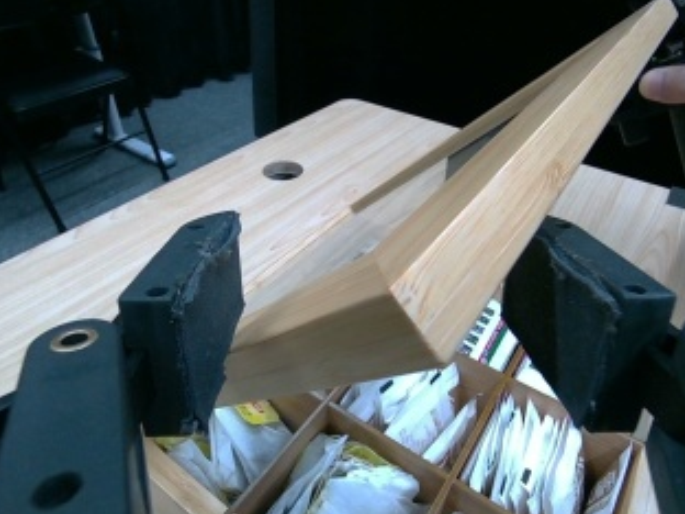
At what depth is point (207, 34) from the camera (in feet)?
8.499

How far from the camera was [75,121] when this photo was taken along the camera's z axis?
2.159 m

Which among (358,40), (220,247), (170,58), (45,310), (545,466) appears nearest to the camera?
(220,247)

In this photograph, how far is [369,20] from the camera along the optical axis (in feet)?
3.894

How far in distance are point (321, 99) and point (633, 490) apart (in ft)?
4.604

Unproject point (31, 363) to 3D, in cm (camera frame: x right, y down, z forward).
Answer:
(-4.4, 1.5, 6.7)

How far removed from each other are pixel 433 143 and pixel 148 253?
15.68 inches

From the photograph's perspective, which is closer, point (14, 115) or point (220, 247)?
point (220, 247)

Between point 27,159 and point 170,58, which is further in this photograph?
point 170,58

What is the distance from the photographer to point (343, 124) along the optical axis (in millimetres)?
693

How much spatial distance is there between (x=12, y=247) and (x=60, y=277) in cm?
134.6

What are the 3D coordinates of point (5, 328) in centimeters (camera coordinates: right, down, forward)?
(-26.7, 5.6, 37.4)

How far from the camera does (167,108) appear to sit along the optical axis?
2.421 meters

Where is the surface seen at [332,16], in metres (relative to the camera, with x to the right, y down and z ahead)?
(-0.027, -0.650, 1.284)

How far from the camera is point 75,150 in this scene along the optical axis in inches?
79.45

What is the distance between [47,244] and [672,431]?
1.685 feet

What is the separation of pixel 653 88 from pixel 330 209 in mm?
306

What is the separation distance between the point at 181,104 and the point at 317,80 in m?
1.292

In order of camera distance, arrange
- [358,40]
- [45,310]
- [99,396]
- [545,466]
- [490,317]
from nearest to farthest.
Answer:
[99,396]
[545,466]
[490,317]
[45,310]
[358,40]

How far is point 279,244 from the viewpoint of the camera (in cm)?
46.6

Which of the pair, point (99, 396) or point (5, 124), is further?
point (5, 124)

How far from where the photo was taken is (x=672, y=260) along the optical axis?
1.514 ft

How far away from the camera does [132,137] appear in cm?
207.9
